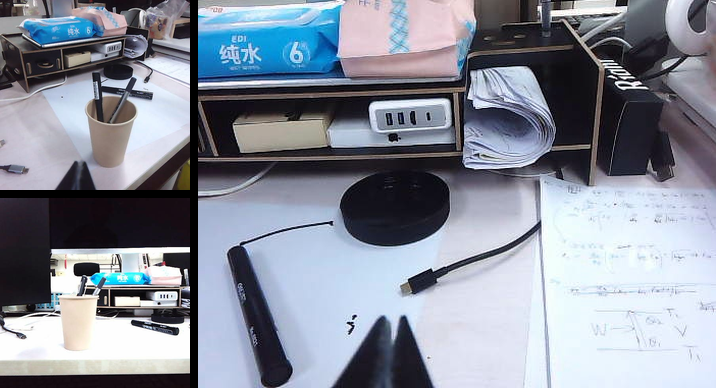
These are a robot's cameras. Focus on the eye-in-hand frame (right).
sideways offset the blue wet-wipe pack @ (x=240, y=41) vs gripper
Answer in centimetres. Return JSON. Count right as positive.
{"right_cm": -17.9}

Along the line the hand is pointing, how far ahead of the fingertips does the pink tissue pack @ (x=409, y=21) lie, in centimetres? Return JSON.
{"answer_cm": 33.8}

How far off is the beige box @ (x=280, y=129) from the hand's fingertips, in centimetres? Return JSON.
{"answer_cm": 39.0}

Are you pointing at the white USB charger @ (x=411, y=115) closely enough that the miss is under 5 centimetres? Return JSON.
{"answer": false}

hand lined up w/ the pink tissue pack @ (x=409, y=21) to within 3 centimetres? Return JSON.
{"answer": false}

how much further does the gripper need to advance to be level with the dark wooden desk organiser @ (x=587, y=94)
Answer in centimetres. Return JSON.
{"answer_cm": 34.2}

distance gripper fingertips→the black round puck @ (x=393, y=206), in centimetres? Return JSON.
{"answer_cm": 32.7}

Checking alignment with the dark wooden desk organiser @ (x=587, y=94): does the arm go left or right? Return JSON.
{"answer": "right"}

